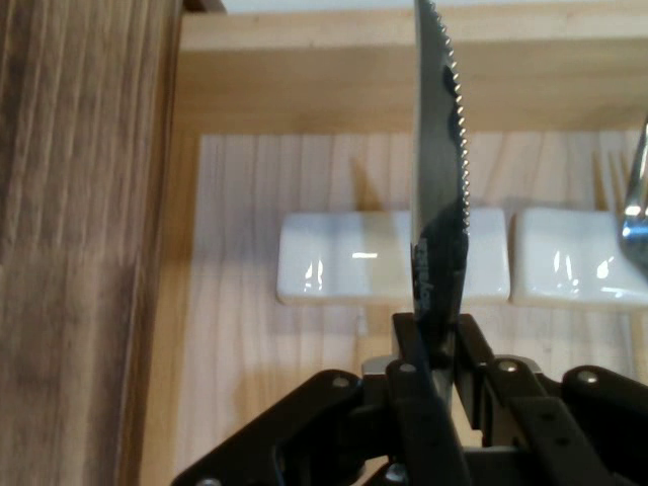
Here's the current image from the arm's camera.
Q1. depth from camera for the surface at (268, 43)
Give it in mm. No need to be exact. Say it as you would aloud.
A1. Two hundred thirty-two millimetres.

Q2. I want to know how far the surface at (191, 129) is from the camera. Give it in mm. No need to be exact. Say it as you would aloud.
A2. Three hundred nineteen millimetres.

Q3. Tell me the distance from the viewpoint to the surface at (503, 437). Give it in mm. No need to be exact. Say it as you would aloud.
A3. One hundred twenty-three millimetres.

Q4. Let me know the depth of the surface at (467, 387). Give it in mm. No need to be exact. Say it as you would aloud.
A4. One hundred fifty-five millimetres.

Q5. distance camera the surface at (378, 110)
Give it in mm. No need to be exact. Say it as you would aloud.
A5. Two hundred eighty-six millimetres.

Q6. So how far is the surface at (378, 110) from the surface at (467, 387) in mm? No need to be exact. Say it as you would aloud.
A6. One hundred sixty-four millimetres.

Q7. Can you tell if the surface at (510, 42) is more than 380 millimetres away from the camera? (Y/N)
A7. N.

Q8. How far does the surface at (132, 165) lie from the point of view of this shot in mm? No need to be exact. Say it as you would aloud.
A8. Two hundred six millimetres.

